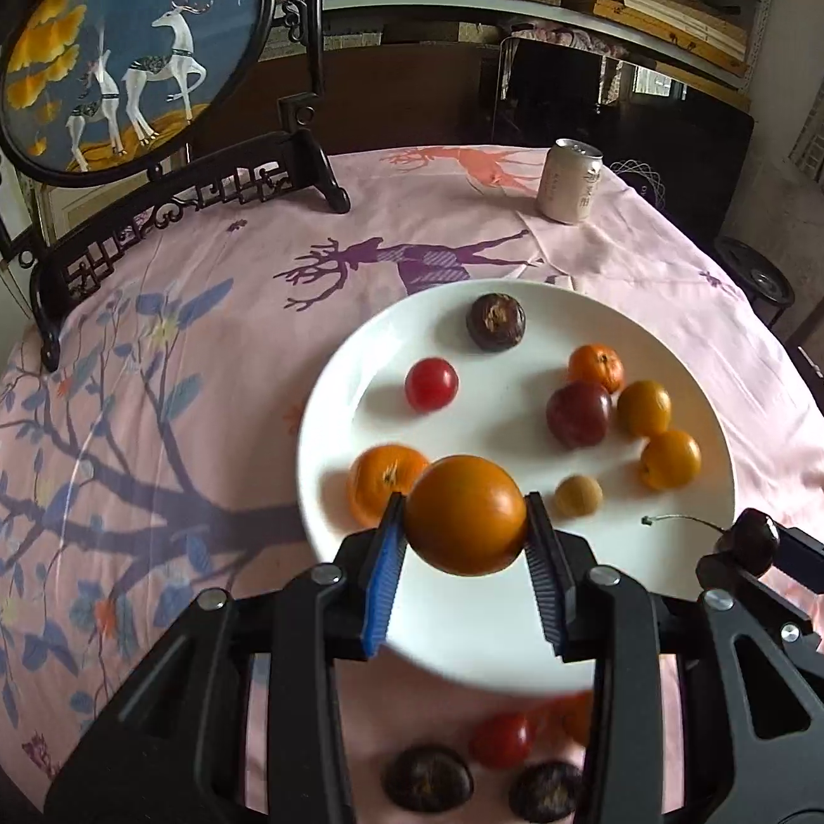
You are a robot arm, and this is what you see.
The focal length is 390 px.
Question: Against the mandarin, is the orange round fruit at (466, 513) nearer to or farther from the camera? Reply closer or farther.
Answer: closer

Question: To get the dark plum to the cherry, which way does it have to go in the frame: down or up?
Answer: down

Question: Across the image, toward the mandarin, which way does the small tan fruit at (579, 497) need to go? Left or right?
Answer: left

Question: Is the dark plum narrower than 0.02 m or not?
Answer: no

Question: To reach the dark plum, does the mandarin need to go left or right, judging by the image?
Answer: right

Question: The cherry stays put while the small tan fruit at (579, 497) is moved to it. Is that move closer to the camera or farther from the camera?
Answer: closer

